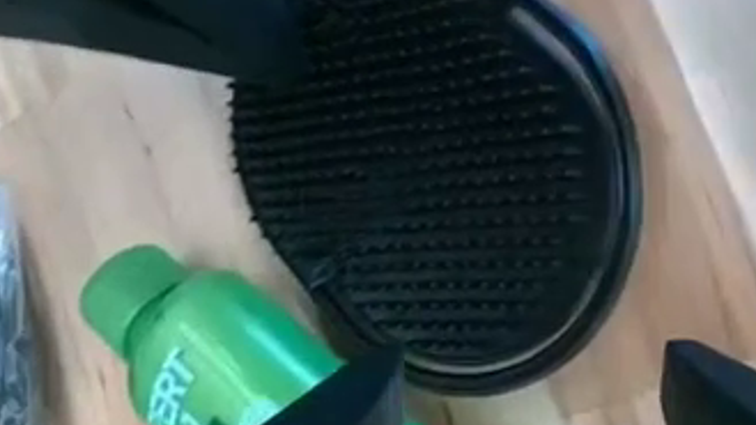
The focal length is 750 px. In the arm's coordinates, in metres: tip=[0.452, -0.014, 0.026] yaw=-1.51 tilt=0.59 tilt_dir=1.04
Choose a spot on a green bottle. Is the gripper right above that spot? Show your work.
Green bottle: pixel (217, 350)
Going straight down, the gripper lands at: (603, 338)
Offset right in the image ≈ -0.070 m
Offset up in the image ≈ -0.005 m
Image right, in the arm's axes = (cos(yaw), sin(yaw)) = (cos(-1.51), sin(-1.51)) = (0.061, -0.998)
Image up, in the arm's axes = (-sin(yaw), cos(yaw)) = (0.998, 0.061)
Move = offset right × image right + offset up × image up = -0.070 × (0.061, -0.998) + (-0.005) × (0.998, 0.061) = (-0.009, 0.070) m
Goal = tip + move = (0.452, -0.014) + (-0.009, 0.070) = (0.443, 0.056) m
Distance to move = √((-0.009)² + 0.070²) = 0.071 m
Lined up (within 0.02 m)? 0.071 ≥ 0.02, so no
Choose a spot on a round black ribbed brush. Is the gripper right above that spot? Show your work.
Round black ribbed brush: pixel (437, 161)
Going straight down, the gripper lands at: (603, 338)
Offset right in the image ≈ -0.031 m
Offset up in the image ≈ 0.032 m
Image right, in the arm's axes = (cos(yaw), sin(yaw)) = (cos(-1.51), sin(-1.51)) = (0.061, -0.998)
Image up, in the arm's axes = (-sin(yaw), cos(yaw)) = (0.998, 0.061)
Move = offset right × image right + offset up × image up = -0.031 × (0.061, -0.998) + 0.032 × (0.998, 0.061) = (0.030, 0.033) m
Goal = tip + move = (0.452, -0.014) + (0.030, 0.033) = (0.482, 0.019) m
Distance to move = √(0.030² + 0.033²) = 0.045 m
Lined up (within 0.02 m)? 0.045 ≥ 0.02, so no
